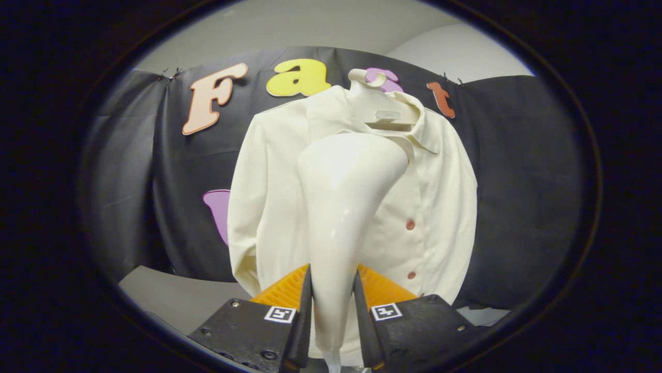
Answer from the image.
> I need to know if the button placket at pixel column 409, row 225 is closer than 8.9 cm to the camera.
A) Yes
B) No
B
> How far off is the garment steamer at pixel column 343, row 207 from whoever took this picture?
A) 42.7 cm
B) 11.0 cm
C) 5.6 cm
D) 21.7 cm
B
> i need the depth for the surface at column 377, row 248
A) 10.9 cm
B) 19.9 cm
B
